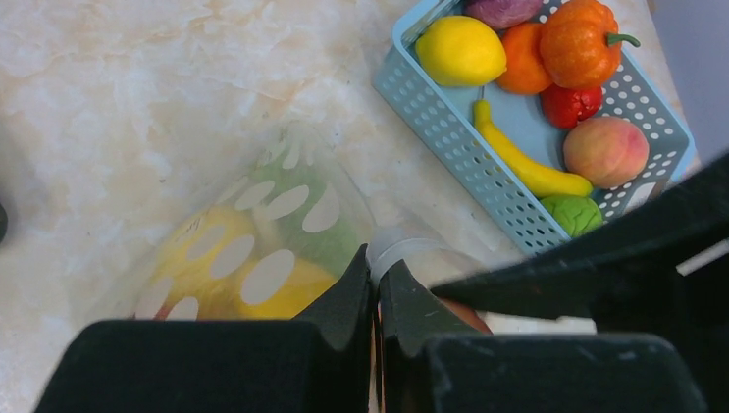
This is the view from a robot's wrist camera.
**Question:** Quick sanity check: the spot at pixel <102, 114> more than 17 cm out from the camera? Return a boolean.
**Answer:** True

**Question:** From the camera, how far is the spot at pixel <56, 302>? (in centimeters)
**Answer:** Its depth is about 31 cm.

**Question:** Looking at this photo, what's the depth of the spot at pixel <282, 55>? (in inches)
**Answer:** The depth is 15 in.

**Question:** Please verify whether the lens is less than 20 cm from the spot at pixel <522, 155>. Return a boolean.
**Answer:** False

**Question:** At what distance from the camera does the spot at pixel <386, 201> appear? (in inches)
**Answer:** Roughly 16 in.

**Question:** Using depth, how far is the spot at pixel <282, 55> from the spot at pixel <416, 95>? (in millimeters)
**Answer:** About 130 mm.

